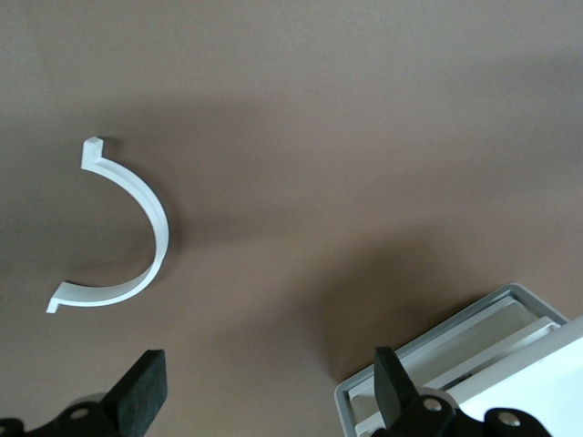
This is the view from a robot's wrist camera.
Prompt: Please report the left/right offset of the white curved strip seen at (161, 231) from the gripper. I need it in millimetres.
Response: left 124 mm

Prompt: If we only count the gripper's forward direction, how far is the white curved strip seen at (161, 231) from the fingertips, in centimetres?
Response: 19.5 cm

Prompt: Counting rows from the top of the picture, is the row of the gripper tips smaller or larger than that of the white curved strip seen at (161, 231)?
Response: larger

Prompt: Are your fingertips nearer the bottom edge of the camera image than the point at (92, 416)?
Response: no

